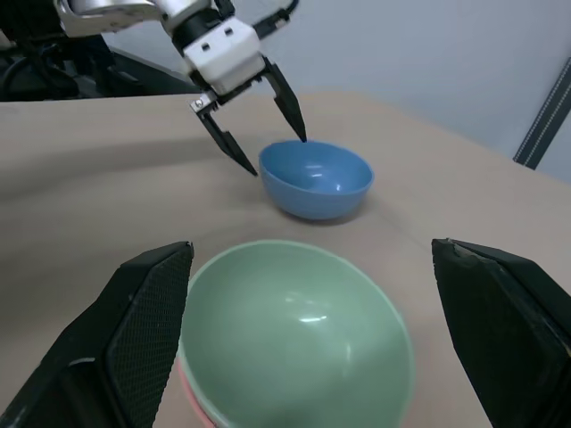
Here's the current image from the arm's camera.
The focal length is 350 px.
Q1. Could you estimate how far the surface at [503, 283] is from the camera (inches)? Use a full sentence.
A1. Looking through the camera, the surface at [503, 283] is about 2.7 in away.

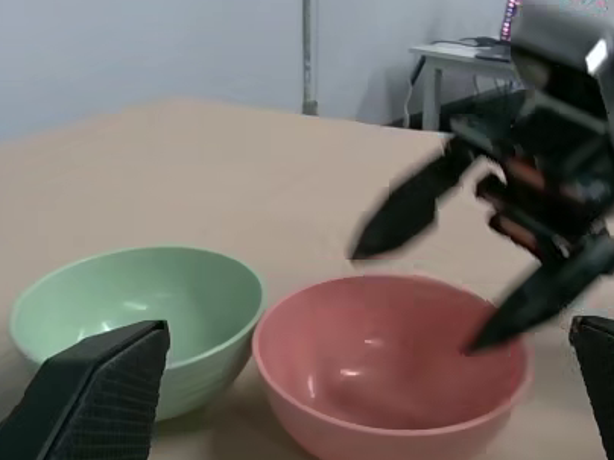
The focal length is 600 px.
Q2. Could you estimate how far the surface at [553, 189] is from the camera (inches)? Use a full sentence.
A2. Looking through the camera, the surface at [553, 189] is about 9.6 in away.

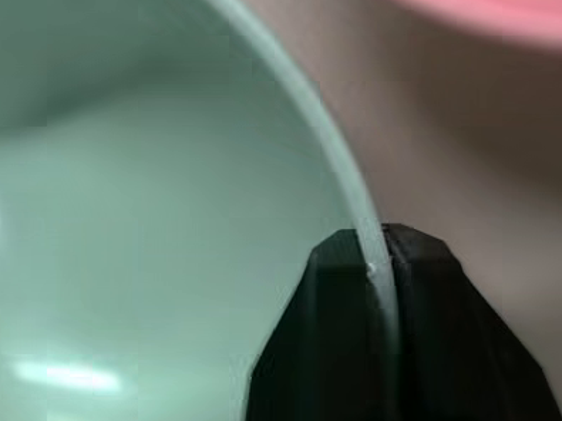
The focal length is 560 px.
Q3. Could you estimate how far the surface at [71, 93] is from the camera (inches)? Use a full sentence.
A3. Looking through the camera, the surface at [71, 93] is about 4.8 in away.

